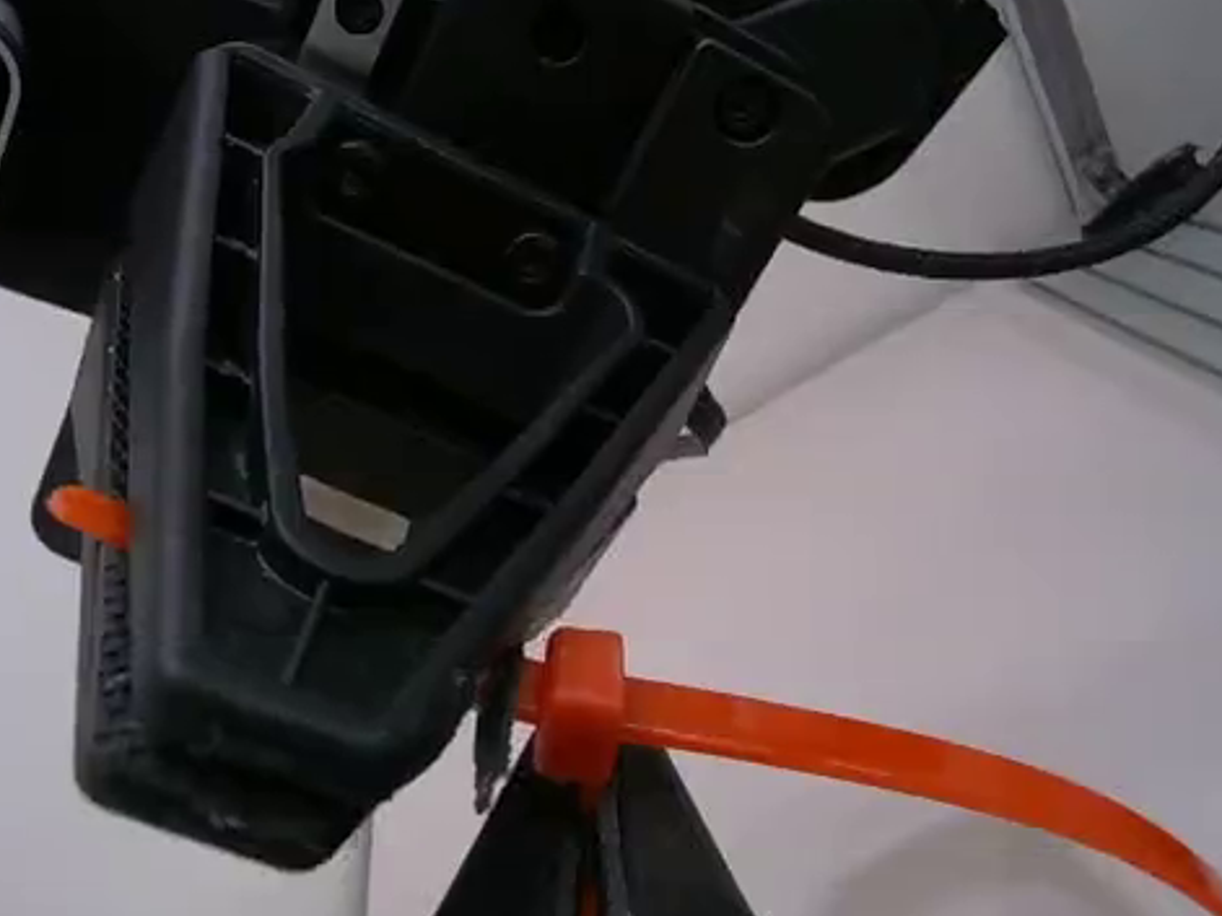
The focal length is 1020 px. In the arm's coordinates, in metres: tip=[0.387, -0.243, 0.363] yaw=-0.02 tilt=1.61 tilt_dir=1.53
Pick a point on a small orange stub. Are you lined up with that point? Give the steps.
Small orange stub: at (592, 722)
Where the gripper would land if it went straight down: (593, 769)
Offset right in the picture ≈ 0.008 m
Offset up in the picture ≈ -0.011 m, ignoring height (the point only appears above the landing spot because of the viewpoint)
Picture right, in the arm's axes = (cos(yaw), sin(yaw)) = (cos(-0.02), sin(-0.02)) = (1.000, -0.020)
Picture up, in the arm's axes = (-sin(yaw), cos(yaw)) = (0.020, 1.000)
Move = offset right × picture right + offset up × picture up = 0.008 × (1.000, -0.020) + (-0.011) × (0.020, 1.000) = (0.008, -0.011) m
Goal = tip + move = (0.387, -0.243) + (0.008, -0.011) = (0.395, -0.254) m
Length of the move = √(0.008² + (-0.011)²) = 0.014 m
Lined up (within 0.02 m)? 0.014 < 0.02, so yes
